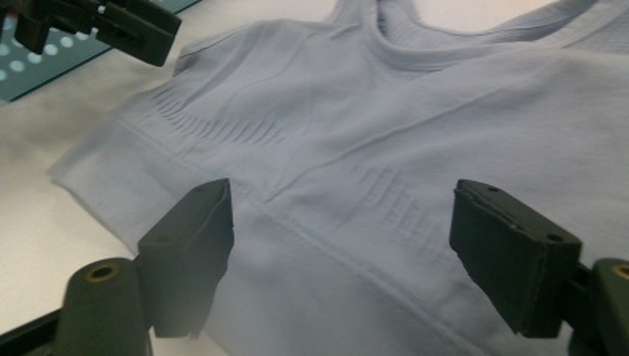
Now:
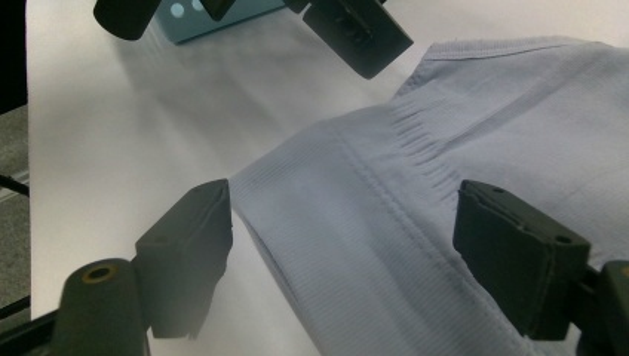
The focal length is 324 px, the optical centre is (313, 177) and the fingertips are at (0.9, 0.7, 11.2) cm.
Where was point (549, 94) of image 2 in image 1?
[245, 55]
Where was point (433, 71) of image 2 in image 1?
[185, 63]
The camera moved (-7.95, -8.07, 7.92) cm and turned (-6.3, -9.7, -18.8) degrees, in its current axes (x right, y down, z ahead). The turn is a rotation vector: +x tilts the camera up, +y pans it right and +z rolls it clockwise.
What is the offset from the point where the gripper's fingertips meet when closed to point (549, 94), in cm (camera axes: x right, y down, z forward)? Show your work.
In image 1: (245, 55)
Lens distortion: small
With the camera's turn undone = (245, 55) rotated by (6.3, 9.7, 18.8) degrees = (348, 7)
Disparity in x = 348 - 549 = -201 px
Pixels from centre = 348 - 313 = 35 px
Depth = (focal length * move right - pixels from centre * move ahead) / disparity = (324 * (-7.95) - 35 * 7.92) / (-201) = (-2575.8 - 277.2) / (-201) = -2853 / (-201) = 14.2 cm
Right of the camera: about 10.5 cm
Down from the camera: about -3.7 cm
Offset = (right, down, depth) - fingertips = (10.5, -3.7, 14.2) - (0.9, 0.7, 11.2) = (9.6, -4.4, 3.0) cm
Would closing now pinch that exact spot? no
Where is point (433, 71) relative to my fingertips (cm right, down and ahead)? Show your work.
In image 1: (185, 63)
Lens distortion: small
With the camera's turn undone = (185, 63) rotated by (6.3, 9.7, 18.8) degrees = (288, 0)
Disparity in x = 288 - 433 = -145 px
Pixels from centre = 288 - 313 = -25 px
Depth = (focal length * move right - pixels from centre * move ahead) / disparity = (324 * (-7.95) - (-25) * 7.92) / (-145) = (-2575.8 - (-198)) / (-145) = -2377.8 / (-145) = 16.4 cm
Right of the camera = (x - centre x) * depth / focal length = (433 - 313) * 16.4 / 324 = 6.1 cm
Down from the camera = (y - centre y) * depth / focal length = (71 - 177) * 16.4 / 324 = -5.4 cm
Offset = (right, down, depth) - fingertips = (6.1, -5.4, 16.4) - (0.9, 0.7, 11.2) = (5.2, -6.1, 5.2) cm
Would closing now pinch that exact spot? no
